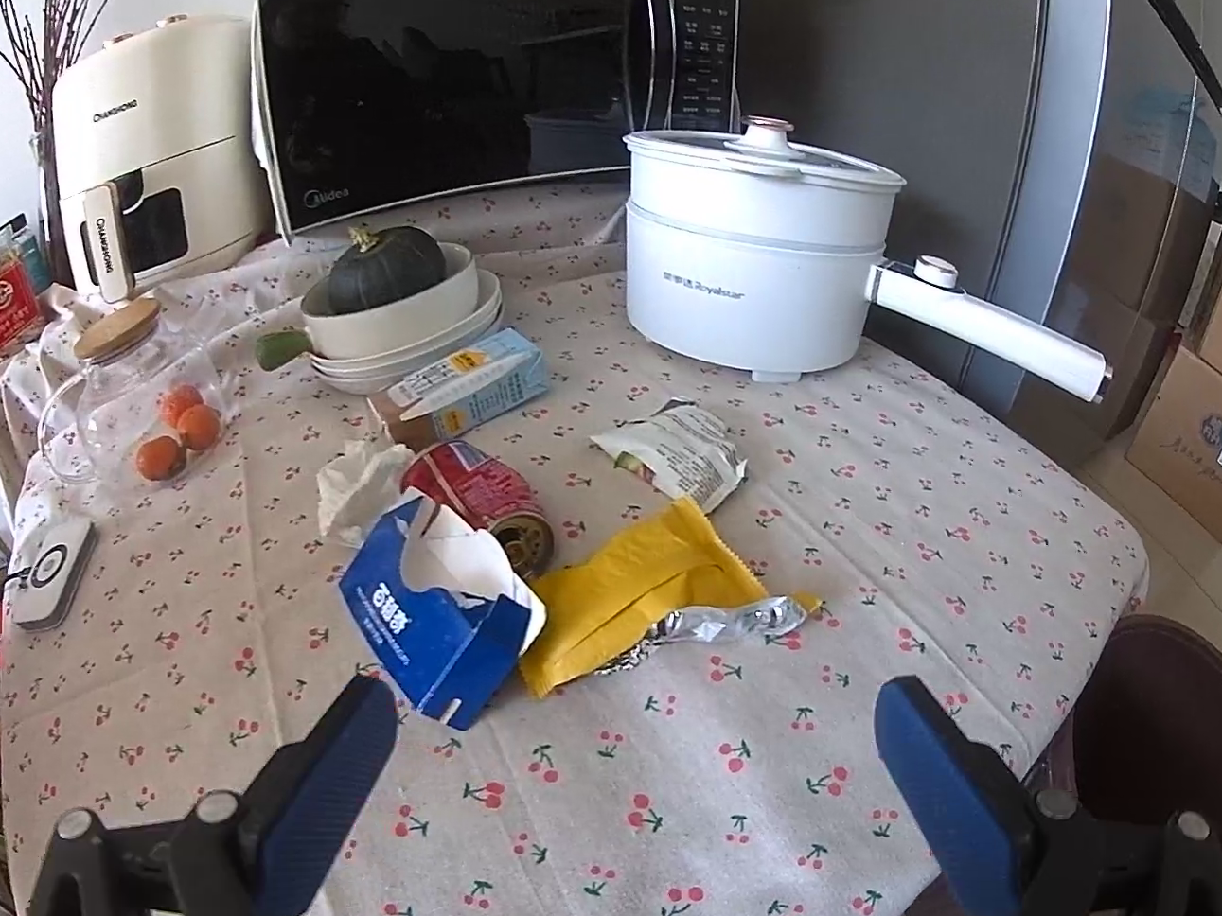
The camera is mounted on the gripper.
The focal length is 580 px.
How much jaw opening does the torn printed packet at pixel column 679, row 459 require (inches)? Roughly 3.0 inches
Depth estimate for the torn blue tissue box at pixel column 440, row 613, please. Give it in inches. Roughly 9.1 inches
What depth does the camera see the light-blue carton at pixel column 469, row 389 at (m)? Roughly 0.363 meters
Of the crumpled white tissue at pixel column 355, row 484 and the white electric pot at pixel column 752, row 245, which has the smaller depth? The crumpled white tissue
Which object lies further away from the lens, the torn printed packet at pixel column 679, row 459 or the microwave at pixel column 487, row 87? The microwave
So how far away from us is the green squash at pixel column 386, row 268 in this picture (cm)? Roughly 38.0 centimeters
